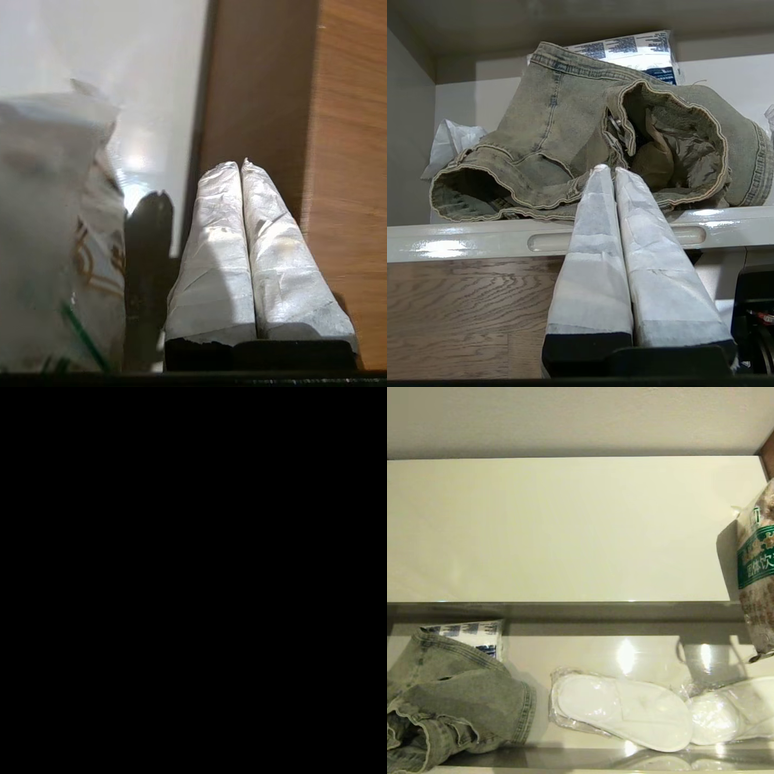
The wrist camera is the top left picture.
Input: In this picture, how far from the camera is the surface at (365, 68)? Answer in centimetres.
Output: Approx. 11.3 centimetres.
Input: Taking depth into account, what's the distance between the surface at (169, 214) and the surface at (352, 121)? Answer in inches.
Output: Approx. 5.8 inches.
